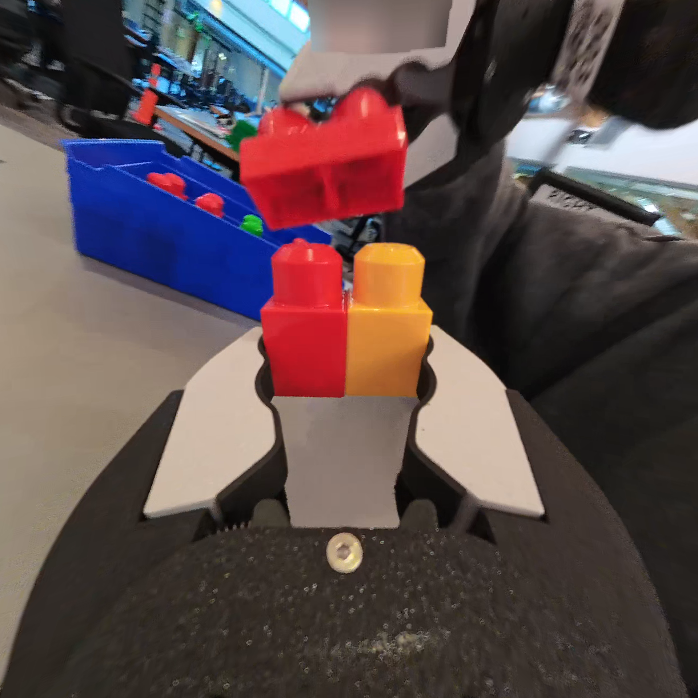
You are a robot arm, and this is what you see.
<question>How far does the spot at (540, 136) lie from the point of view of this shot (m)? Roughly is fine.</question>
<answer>Roughly 4.13 m.</answer>
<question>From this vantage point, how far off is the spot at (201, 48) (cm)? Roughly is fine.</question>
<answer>It's roughly 488 cm from the lens.</answer>
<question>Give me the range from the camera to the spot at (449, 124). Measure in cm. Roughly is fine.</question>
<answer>I'd estimate 15 cm.</answer>
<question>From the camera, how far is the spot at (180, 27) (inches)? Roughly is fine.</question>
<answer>Depth: 188 in.</answer>
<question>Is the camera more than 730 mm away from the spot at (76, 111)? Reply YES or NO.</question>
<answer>YES</answer>
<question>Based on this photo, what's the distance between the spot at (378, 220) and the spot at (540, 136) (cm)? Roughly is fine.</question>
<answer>I'd say 252 cm.</answer>
